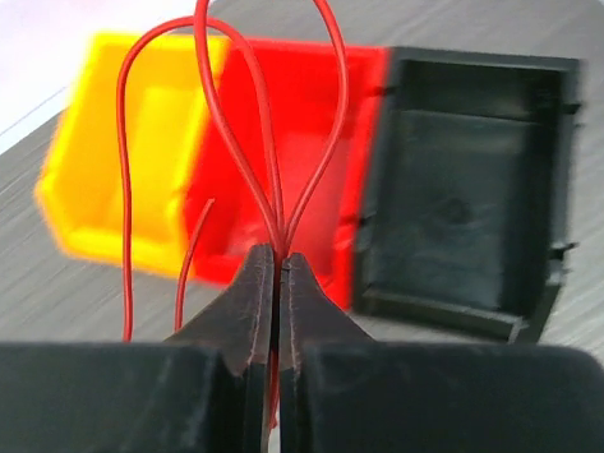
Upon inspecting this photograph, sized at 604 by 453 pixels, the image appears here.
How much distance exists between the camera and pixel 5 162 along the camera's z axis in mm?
493

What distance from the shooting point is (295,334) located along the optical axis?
0.087m

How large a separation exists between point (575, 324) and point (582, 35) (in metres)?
0.228

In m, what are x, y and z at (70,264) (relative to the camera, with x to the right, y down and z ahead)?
(-0.209, 0.035, 0.447)

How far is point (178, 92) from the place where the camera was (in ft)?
1.514

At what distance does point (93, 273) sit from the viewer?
43.9 cm

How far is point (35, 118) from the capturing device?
0.508 m

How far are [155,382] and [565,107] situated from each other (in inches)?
13.11

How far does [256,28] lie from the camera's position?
46.8cm

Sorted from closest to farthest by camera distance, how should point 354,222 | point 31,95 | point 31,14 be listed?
point 354,222 → point 31,14 → point 31,95

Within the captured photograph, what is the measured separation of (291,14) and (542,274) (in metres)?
0.320

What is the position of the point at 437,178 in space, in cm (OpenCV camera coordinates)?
(10.4, -3.8, 38.7)

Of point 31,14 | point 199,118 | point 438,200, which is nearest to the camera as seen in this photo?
point 199,118

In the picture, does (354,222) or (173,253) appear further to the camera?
(173,253)

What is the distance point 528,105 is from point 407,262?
0.470ft

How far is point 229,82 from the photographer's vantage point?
1.205 ft

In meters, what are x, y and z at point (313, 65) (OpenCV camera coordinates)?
(0.009, -0.121, 0.370)

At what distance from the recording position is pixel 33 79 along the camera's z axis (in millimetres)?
485

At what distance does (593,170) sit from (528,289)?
0.113 metres

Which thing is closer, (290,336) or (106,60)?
(290,336)

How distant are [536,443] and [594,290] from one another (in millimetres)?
370

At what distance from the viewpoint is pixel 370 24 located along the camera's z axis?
0.442m

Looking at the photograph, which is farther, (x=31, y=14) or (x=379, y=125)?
(x=31, y=14)
